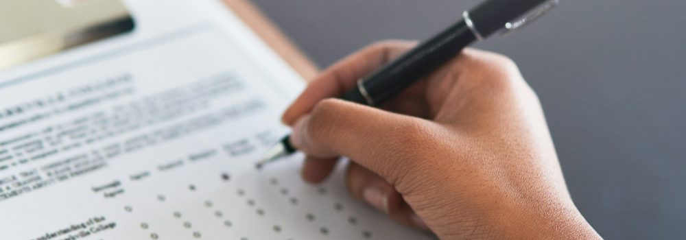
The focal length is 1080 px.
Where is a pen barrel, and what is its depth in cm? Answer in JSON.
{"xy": [411, 66], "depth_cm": 40.3}
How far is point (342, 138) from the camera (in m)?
0.37
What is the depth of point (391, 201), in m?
0.40
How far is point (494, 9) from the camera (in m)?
0.39
